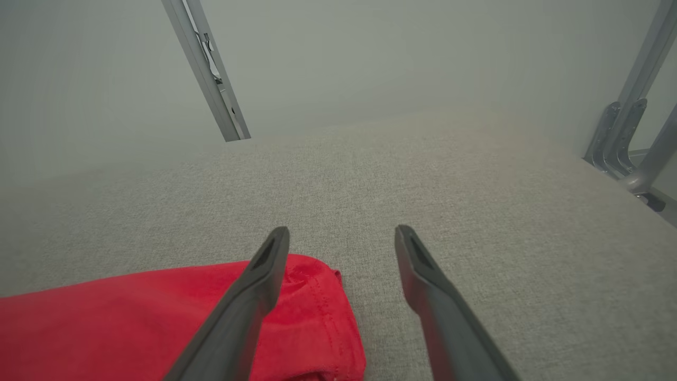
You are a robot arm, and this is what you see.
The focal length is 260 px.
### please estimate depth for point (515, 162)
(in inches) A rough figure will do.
I'd estimate 10 in.

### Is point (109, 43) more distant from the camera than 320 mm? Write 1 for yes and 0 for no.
1

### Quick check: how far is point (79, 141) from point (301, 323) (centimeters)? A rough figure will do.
I get 93 cm.

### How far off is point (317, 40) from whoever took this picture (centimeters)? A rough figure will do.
About 58 cm.

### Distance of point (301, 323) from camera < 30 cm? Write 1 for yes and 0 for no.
1

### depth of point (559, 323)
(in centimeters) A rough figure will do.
Point (559, 323) sits about 14 cm away.

